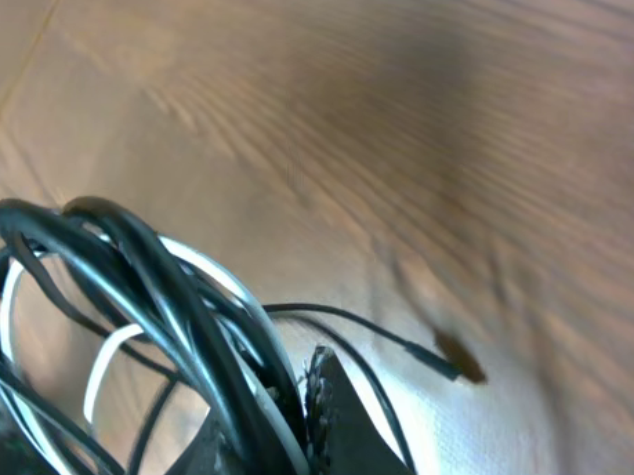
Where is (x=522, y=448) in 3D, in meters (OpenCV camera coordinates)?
(0.115, 0.119, 0.262)

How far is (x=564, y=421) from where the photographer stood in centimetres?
25.5

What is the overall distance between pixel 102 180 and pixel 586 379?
522 millimetres

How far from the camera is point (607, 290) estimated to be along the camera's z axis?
25.9 centimetres

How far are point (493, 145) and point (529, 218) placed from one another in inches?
2.18

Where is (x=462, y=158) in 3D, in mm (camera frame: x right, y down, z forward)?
(99, -55, 316)

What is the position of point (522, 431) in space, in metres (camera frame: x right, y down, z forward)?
(0.116, 0.110, 0.264)

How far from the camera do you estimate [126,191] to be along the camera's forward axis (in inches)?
20.01

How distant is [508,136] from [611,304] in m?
0.118

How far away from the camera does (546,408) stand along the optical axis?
0.260 meters

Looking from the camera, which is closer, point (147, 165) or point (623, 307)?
point (623, 307)

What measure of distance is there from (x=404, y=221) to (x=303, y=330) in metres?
0.113

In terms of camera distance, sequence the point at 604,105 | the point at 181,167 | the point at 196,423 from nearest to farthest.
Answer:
the point at 604,105
the point at 196,423
the point at 181,167

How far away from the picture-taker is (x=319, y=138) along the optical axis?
381 millimetres

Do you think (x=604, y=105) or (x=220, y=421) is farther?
(x=604, y=105)

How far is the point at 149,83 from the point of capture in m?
0.531

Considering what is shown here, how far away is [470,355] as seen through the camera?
0.286 meters

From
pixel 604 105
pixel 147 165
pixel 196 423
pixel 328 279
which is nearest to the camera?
pixel 604 105

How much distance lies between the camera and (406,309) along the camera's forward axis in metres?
0.312

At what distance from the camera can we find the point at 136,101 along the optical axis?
0.539 meters

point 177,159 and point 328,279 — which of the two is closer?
point 328,279

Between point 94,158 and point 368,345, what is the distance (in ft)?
1.451

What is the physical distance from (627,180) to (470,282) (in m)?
0.103
